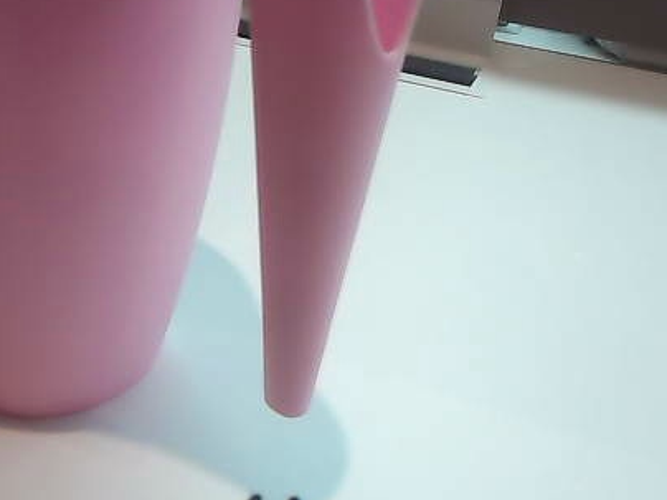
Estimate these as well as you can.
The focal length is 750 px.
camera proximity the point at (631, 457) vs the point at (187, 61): the point at (187, 61)
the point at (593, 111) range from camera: 22.0 in
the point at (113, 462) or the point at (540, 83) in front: the point at (113, 462)
